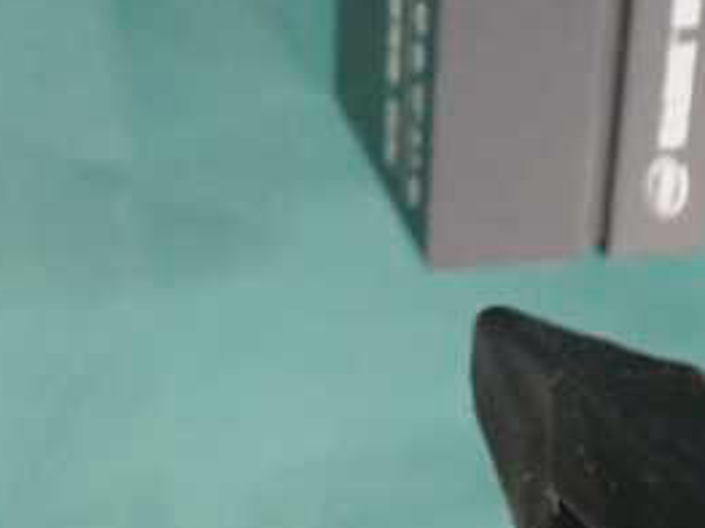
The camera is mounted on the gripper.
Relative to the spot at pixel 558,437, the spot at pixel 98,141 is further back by 253 millimetres.
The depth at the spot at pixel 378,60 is 354 millimetres.
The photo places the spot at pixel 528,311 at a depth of 443 millimetres.
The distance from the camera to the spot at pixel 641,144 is 323 millimetres.
